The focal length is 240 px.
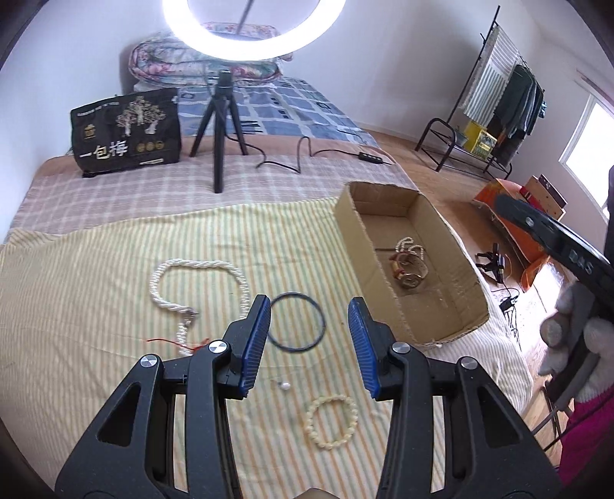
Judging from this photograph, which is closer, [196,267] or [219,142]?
[196,267]

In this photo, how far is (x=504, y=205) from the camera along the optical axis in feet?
0.459

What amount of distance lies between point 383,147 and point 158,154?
159.5cm

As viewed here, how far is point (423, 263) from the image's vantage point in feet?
1.079

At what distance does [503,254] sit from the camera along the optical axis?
113.9 cm

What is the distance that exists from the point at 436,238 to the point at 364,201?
141 mm

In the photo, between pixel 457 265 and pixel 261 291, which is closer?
pixel 261 291

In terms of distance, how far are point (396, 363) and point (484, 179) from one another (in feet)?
9.566

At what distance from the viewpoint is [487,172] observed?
2.315 meters

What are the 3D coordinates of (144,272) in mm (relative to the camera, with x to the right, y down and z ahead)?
(-196, 36, 233)

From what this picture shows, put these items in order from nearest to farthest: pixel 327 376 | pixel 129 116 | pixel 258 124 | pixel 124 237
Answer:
pixel 327 376 → pixel 124 237 → pixel 129 116 → pixel 258 124

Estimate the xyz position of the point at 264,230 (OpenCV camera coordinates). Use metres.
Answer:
(-0.060, -0.017, 0.325)

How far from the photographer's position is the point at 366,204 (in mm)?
386

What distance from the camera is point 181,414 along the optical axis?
5.94 inches

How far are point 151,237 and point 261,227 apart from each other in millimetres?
158

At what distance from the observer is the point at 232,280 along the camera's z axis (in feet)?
0.866

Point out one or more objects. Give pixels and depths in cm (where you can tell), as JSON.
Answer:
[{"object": "cardboard box", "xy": [464, 303], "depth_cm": 29.7}, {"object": "small loose pearl", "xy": [284, 385], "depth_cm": 19.8}, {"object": "dark thin bangle", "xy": [295, 320]}, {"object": "brown-strap watch", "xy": [408, 272]}, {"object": "black bag", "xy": [127, 134], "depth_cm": 29.8}, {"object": "tripod", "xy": [220, 127], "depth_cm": 32.4}]

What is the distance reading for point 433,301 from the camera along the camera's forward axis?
308 mm
